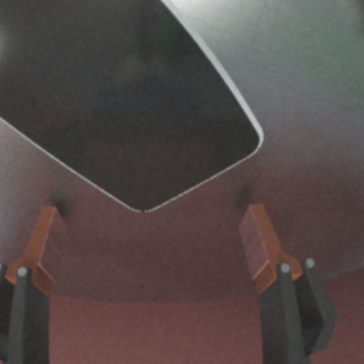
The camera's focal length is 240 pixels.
Query: Can you tell me whether the spot at pixel (x=248, y=198) or the phone located at (x=78, y=53) is closer to the camera?
Result: the phone located at (x=78, y=53)
Query: Tell me which of the spot at pixel (x=88, y=138) and the spot at pixel (x=309, y=251) sits nearer to the lens.
Result: the spot at pixel (x=88, y=138)
Query: Now find how far the phone located at (x=78, y=53) is from the spot at pixel (x=100, y=322).
Result: 370 millimetres
Query: farther from camera: the spot at pixel (x=353, y=300) or the spot at pixel (x=80, y=166)?
Result: the spot at pixel (x=353, y=300)
Query: Give me the direct distance from the spot at pixel (x=88, y=138) to the spot at pixel (x=309, y=251).
Result: 245 millimetres
